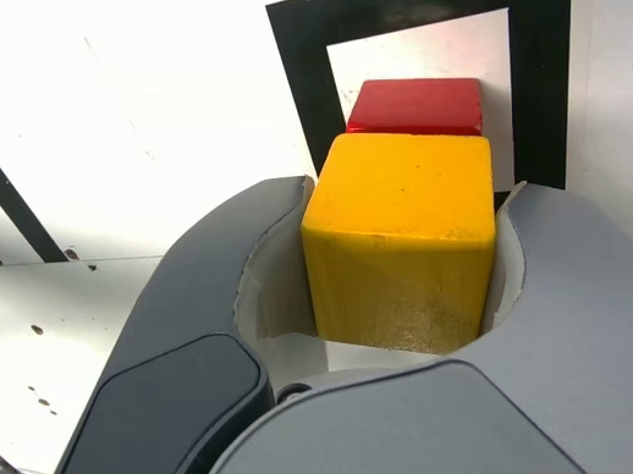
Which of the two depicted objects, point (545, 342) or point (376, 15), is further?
point (376, 15)

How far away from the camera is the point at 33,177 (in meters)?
0.25

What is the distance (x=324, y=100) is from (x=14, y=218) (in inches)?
7.94

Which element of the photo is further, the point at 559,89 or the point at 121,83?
the point at 121,83

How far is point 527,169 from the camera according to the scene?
0.602ft

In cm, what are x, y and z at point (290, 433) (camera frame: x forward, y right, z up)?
(5.7, -0.3, -2.3)

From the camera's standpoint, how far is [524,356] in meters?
0.06

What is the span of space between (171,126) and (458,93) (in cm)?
12.2

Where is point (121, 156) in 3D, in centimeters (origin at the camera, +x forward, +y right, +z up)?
(22.4, -9.3, 3.8)

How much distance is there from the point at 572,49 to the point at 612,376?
0.13 metres

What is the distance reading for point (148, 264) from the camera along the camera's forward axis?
0.27 meters

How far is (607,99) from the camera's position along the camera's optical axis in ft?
0.53

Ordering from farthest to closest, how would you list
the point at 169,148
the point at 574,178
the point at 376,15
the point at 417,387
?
the point at 169,148 → the point at 574,178 → the point at 376,15 → the point at 417,387

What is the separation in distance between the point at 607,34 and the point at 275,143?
0.407 feet

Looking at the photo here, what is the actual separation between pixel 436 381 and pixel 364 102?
0.385ft

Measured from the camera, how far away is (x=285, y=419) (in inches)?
2.31

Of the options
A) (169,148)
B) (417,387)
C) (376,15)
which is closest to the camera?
(417,387)

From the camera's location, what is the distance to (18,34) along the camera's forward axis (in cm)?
19.5

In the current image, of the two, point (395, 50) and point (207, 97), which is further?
point (207, 97)

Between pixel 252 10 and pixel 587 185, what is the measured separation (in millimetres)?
142

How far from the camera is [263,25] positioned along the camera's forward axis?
17.1 cm

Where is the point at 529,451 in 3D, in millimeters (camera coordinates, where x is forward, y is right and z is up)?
(53, 23, -23)

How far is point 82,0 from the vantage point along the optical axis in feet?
0.59
